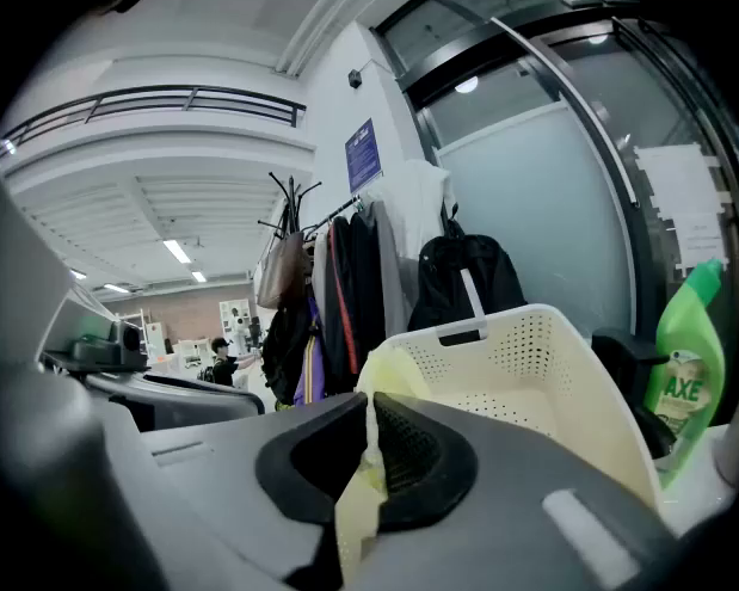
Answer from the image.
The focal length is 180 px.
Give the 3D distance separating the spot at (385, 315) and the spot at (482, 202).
86.7 cm.
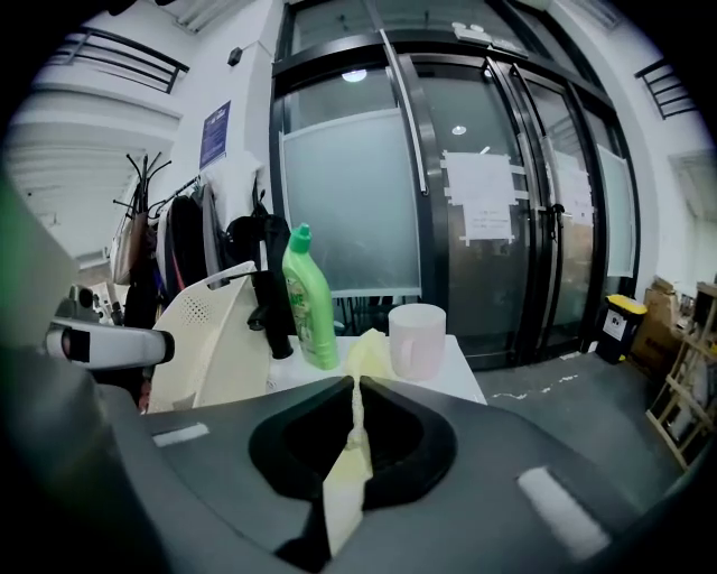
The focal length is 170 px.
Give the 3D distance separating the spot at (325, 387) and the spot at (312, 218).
119.5 cm.
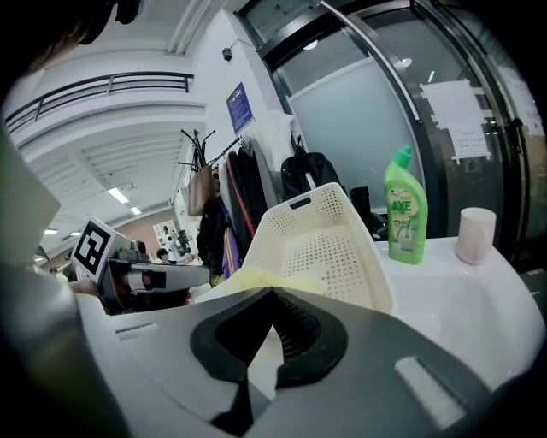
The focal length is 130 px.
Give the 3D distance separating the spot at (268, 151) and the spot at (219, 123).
108.1 cm.
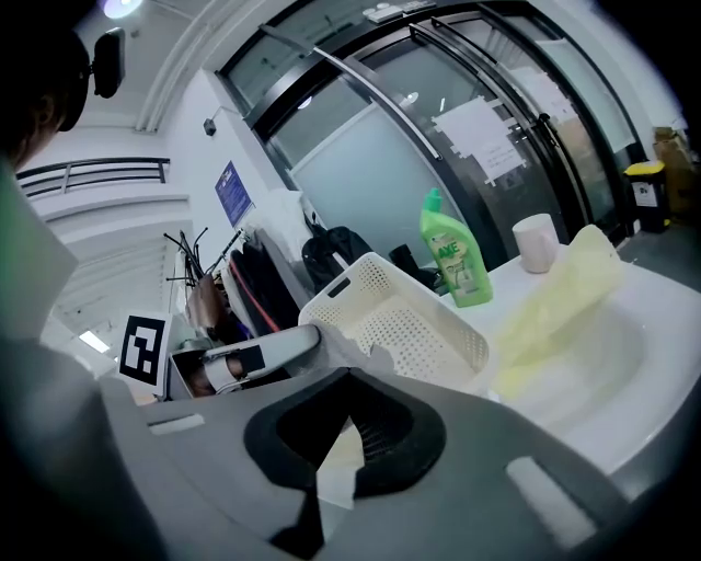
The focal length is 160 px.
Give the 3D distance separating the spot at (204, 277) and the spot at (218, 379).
81.3 cm.
